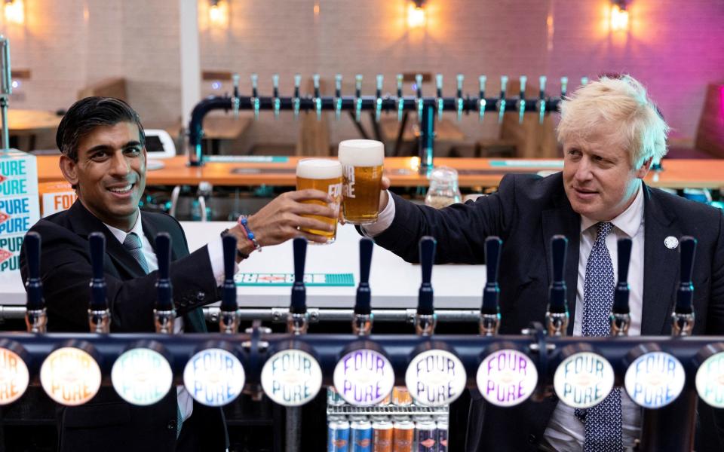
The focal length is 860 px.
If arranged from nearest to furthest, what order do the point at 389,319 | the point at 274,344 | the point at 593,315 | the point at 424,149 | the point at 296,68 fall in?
the point at 274,344
the point at 593,315
the point at 389,319
the point at 424,149
the point at 296,68

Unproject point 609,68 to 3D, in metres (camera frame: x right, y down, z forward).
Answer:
(2.39, -1.52, 8.30)

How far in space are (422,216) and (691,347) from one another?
75 cm

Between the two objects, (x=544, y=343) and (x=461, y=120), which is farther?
(x=461, y=120)

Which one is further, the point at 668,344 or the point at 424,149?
the point at 424,149

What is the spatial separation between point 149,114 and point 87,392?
287 inches

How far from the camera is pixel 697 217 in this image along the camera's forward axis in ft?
6.57

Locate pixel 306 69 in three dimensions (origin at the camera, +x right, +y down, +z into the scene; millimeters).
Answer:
(-535, -1511, 8312)

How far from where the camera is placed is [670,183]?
5211 mm

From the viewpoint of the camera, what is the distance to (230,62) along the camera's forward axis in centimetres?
823

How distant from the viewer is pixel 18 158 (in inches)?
119

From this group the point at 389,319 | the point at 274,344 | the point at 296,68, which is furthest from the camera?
the point at 296,68

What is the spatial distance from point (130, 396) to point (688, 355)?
92 cm

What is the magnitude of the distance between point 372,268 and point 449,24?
18.3 feet

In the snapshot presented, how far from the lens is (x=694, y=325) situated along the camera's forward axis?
1.92 meters

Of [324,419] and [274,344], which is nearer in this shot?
[274,344]

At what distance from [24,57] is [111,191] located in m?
6.95

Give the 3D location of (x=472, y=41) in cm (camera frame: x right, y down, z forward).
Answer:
(106, -177, 823)

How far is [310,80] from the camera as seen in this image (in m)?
8.34

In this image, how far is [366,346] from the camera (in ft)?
4.64

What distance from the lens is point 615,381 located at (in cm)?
142

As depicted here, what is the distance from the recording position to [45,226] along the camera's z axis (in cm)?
189

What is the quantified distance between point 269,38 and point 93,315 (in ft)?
23.1
